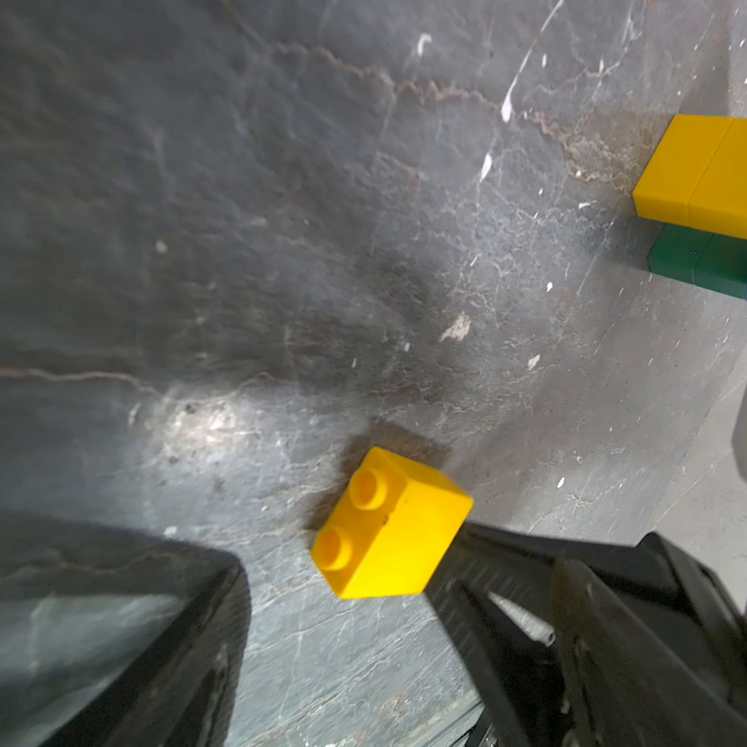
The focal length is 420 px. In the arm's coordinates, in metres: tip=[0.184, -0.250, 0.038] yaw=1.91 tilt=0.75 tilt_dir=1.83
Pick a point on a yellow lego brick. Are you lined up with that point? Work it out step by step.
Yellow lego brick: at (399, 515)
Going straight down, the gripper lands at: (367, 556)
Error right in the picture ≈ 0.009 m
Error up in the picture ≈ 0.008 m
Picture right, in the arm's axes = (cos(yaw), sin(yaw)) = (cos(1.91), sin(1.91)) = (-0.333, 0.943)
Picture up, in the arm's axes = (-sin(yaw), cos(yaw)) = (-0.943, -0.333)
Move = error right · picture right + error up · picture up = 0.009 · (-0.333, 0.943) + 0.008 · (-0.943, -0.333) = (-0.011, 0.006) m
New position = tip + move = (0.184, -0.250) + (-0.011, 0.006) = (0.173, -0.244) m
Distance to move = √((-0.011)² + 0.006²) = 0.013 m
Lined up (within 0.02 m)? 0.013 < 0.02, so yes
